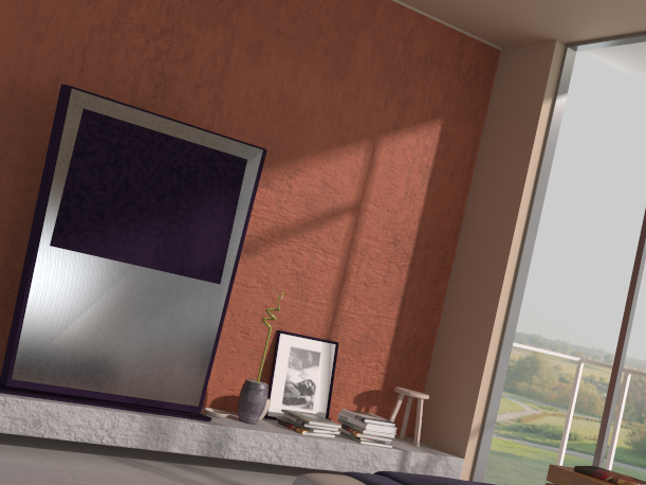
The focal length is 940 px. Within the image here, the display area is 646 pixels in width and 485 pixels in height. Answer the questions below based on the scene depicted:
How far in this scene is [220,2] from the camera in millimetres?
5704

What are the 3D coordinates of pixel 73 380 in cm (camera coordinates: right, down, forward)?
(-128, 71, 494)

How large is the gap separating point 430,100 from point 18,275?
117 inches

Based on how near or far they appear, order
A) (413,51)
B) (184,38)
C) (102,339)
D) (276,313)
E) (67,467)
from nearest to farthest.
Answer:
1. (67,467)
2. (102,339)
3. (184,38)
4. (276,313)
5. (413,51)

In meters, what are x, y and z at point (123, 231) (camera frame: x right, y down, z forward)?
(-1.06, -0.06, 5.06)

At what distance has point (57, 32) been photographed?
5250mm

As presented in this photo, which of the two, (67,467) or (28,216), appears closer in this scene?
(67,467)

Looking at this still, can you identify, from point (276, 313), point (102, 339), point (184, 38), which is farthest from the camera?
point (276, 313)

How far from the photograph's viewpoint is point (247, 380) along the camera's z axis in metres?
5.58

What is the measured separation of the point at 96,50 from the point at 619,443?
771 inches

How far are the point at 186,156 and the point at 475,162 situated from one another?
2.40 metres

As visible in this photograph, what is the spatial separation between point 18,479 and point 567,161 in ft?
66.4

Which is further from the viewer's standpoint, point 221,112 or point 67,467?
point 221,112

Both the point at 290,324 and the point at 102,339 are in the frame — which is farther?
the point at 290,324

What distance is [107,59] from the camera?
17.7 ft

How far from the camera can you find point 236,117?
5.81m

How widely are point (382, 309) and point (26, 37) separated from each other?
9.33 ft

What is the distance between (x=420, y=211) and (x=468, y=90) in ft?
3.14

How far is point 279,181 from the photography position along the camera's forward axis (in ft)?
19.6

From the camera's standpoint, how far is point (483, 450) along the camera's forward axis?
20.3ft

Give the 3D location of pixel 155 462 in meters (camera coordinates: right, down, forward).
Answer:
(-0.92, 1.21, 5.26)

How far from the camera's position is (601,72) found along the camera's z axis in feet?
75.3

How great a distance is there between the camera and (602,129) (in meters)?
22.8
